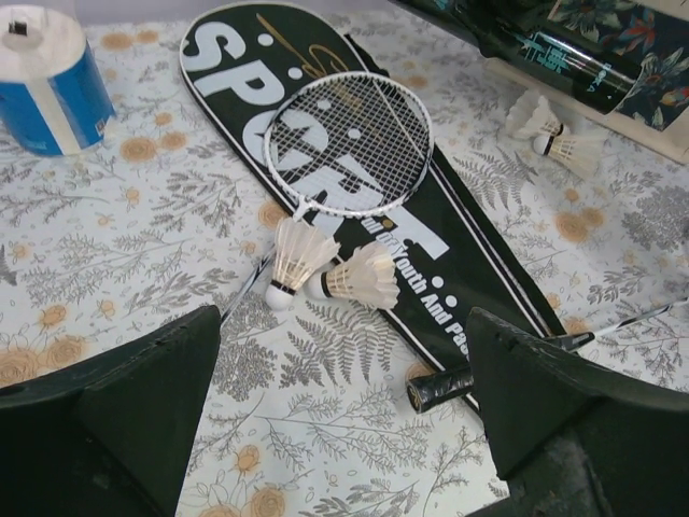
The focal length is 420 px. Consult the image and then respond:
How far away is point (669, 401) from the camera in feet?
0.228

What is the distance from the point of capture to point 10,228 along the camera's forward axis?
16.29 inches

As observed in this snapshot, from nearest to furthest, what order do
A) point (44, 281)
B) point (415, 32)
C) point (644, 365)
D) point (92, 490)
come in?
point (92, 490), point (44, 281), point (644, 365), point (415, 32)

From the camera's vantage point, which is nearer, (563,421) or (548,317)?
(563,421)

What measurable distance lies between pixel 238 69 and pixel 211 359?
1.656 ft

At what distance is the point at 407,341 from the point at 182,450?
12.29 inches

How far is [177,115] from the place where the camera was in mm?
517

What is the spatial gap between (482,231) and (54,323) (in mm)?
454

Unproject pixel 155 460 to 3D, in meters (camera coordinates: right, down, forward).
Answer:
(-0.046, 0.048, 0.100)

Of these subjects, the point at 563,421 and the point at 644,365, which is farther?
the point at 644,365

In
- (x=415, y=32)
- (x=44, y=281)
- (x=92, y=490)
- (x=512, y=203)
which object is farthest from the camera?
(x=415, y=32)

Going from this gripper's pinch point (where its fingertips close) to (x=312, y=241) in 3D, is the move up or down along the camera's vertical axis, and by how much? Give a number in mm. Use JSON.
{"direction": "up", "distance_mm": 38}

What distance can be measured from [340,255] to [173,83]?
33.1 cm

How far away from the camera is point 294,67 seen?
1.870 feet

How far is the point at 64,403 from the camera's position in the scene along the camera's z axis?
0.069 meters

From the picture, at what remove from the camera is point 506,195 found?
1.752 feet

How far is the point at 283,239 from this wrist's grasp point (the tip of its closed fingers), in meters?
0.255

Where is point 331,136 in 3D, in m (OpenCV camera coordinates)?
(-0.019, -0.157, 0.522)

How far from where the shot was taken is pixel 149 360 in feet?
0.319

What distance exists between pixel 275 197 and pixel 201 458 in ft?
0.885

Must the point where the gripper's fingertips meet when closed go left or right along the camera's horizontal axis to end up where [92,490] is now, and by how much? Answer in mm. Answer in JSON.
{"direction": "left", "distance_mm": 45}

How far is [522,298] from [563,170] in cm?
23.3

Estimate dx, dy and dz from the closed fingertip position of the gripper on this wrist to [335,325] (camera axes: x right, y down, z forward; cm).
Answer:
(-0.9, 4.3, 26.6)

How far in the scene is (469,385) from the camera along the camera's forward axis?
0.367m

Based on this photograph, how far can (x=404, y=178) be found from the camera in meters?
0.505

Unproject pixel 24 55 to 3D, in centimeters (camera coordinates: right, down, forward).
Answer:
(-30.1, -19.3, 38.8)

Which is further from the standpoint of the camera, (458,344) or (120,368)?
(458,344)
